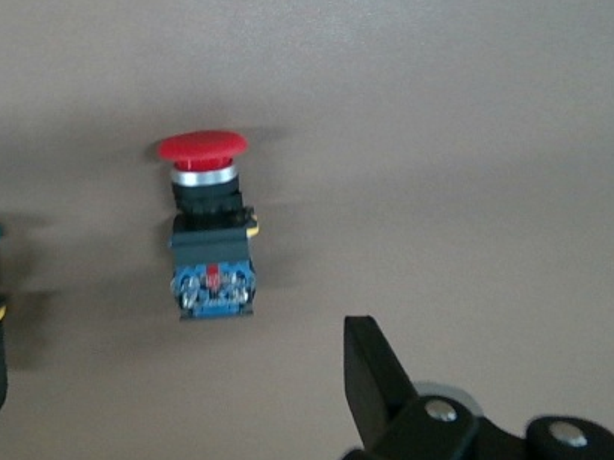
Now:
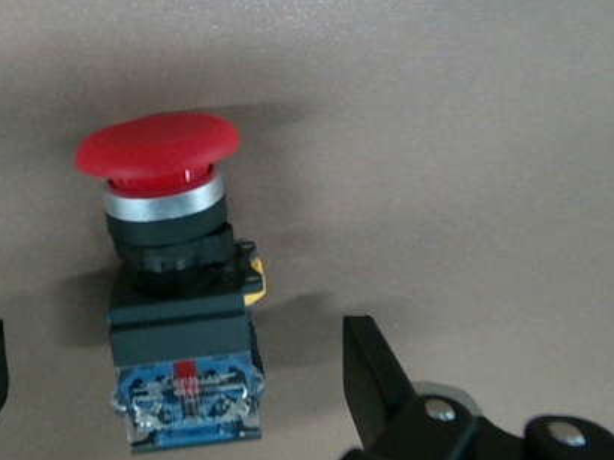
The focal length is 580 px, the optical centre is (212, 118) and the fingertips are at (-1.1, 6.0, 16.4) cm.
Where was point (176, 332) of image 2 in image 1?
[208, 249]
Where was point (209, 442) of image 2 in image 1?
[224, 315]
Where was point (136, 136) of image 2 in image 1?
[188, 140]
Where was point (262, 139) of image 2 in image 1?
[259, 147]
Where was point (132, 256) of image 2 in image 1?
[186, 204]
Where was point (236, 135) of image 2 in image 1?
[245, 142]
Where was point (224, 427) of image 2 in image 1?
[233, 306]
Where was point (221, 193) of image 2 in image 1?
[236, 173]
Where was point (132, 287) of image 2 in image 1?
[184, 222]
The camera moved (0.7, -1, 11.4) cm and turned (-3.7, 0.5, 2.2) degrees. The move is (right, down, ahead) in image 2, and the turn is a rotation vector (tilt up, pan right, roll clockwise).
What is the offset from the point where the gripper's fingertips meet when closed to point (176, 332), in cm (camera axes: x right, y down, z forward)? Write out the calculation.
Same point in image 1: (208, 249)
Lens distortion: small
Without the rotation = (208, 249) rotated by (3.7, -0.5, -2.2) degrees = (207, 210)
Parallax in y = 210 - 332 = -122 px
Pixels from centre = 210 - 118 = 92 px
Depth = (focal length * move down - pixels from centre * move ahead) / parallax = (580 * (-1) - 92 * 11.4) / (-122) = (-580 - 1048.8) / (-122) = -1628.8 / (-122) = 13.4 cm
Right of the camera = (x - centre x) * depth / focal length = (176 - 212) * 13.4 / 580 = -0.8 cm
Down from the camera = (y - centre y) * depth / focal length = (332 - 118) * 13.4 / 580 = 4.9 cm
Offset = (right, down, depth) - fingertips = (-0.8, 4.9, 13.4) - (-1.1, 6.0, 16.4) = (0.3, -1.1, -3.0) cm
Would closing now pinch that exact spot? maybe
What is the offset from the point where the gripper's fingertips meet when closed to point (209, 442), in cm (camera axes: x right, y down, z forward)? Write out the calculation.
Same point in image 1: (224, 315)
Lens distortion: small
Without the rotation = (224, 315) rotated by (3.7, -0.5, -2.2) degrees = (225, 274)
Parallax in y = 274 - 442 = -168 px
Pixels from centre = 274 - 118 = 156 px
Depth = (focal length * move down - pixels from centre * move ahead) / parallax = (580 * (-1) - 156 * 11.4) / (-168) = (-580 - 1778.4) / (-168) = -2358.4 / (-168) = 14.0 cm
Right of the camera = (x - centre x) * depth / focal length = (209 - 212) * 14.0 / 580 = -0.1 cm
Down from the camera = (y - centre y) * depth / focal length = (442 - 118) * 14.0 / 580 = 7.8 cm
Offset = (right, down, depth) - fingertips = (-0.1, 7.8, 14.0) - (-1.1, 6.0, 16.4) = (1.0, 1.8, -2.4) cm
Would closing now pinch that exact spot? maybe
